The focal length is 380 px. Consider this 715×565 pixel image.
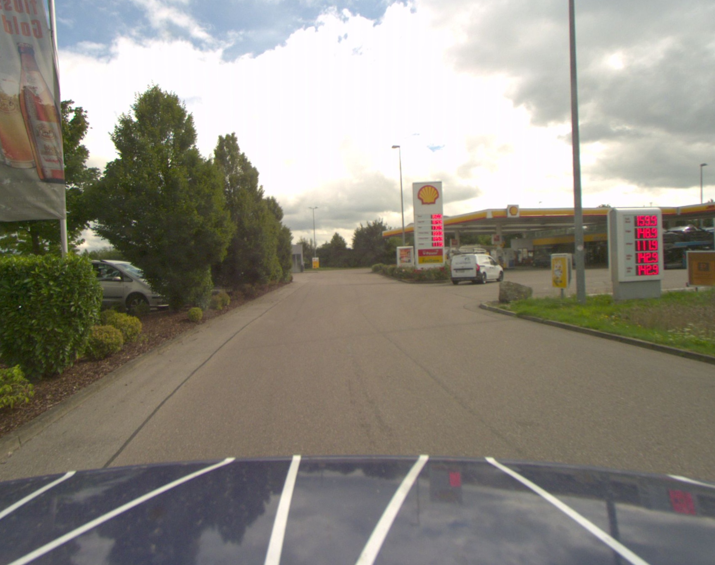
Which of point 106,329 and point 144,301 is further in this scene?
point 144,301

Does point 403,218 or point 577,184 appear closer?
point 577,184

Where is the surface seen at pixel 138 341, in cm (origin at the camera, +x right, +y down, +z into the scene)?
(-441, 120, 697)

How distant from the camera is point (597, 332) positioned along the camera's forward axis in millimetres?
8155

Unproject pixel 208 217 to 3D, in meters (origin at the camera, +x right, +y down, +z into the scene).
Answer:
(-3.74, -1.60, 8.82)

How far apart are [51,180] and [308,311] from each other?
325 inches

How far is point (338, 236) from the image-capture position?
255 ft

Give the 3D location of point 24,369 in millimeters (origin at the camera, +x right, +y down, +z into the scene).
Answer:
(-3838, 1014, 3808)

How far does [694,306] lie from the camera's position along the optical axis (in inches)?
381

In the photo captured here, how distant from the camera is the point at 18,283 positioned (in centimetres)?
363

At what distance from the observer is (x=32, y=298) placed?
12.0ft

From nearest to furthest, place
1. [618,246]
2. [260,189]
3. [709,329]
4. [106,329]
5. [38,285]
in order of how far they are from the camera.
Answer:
1. [38,285]
2. [106,329]
3. [709,329]
4. [618,246]
5. [260,189]

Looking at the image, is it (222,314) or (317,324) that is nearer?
(317,324)

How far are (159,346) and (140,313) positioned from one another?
3.25 m

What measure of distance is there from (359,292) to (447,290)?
4.28 m

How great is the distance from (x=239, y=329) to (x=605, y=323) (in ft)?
26.6

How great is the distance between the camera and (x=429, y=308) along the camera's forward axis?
12804 mm

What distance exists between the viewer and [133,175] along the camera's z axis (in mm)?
7806

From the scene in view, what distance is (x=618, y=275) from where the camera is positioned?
11411 millimetres

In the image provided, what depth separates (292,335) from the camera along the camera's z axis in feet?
27.8

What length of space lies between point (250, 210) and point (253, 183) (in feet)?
5.35

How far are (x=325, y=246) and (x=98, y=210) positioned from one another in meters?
71.3

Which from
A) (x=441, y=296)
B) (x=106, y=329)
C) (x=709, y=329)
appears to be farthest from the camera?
(x=441, y=296)
